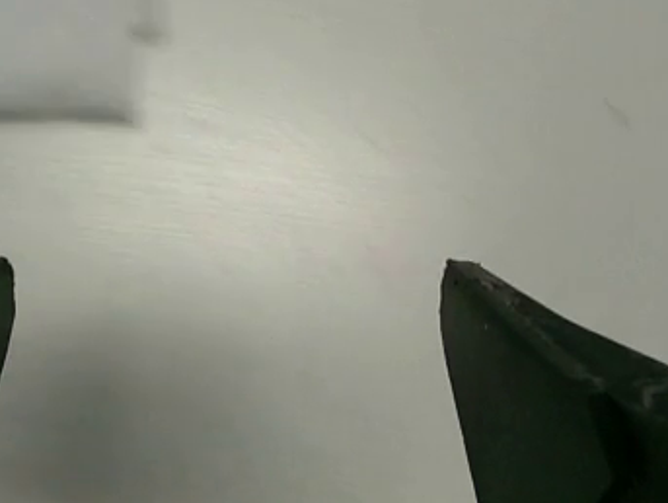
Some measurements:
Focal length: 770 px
For point (8, 424) versus point (511, 77), closer to the camera is point (8, 424).
Judging by eye, point (591, 82) is 37 cm from the camera.
The Euclidean distance from point (236, 500) to point (511, 77) measures 23 cm.
